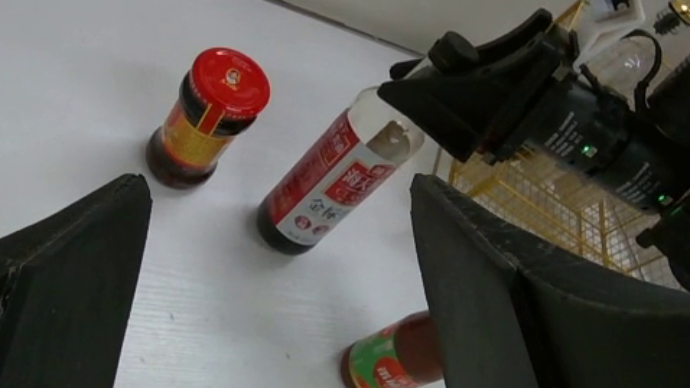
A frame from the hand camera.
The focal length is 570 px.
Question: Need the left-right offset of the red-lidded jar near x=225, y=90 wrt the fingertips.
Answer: left by 5.1 centimetres

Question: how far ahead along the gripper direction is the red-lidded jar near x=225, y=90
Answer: approximately 21.0 centimetres

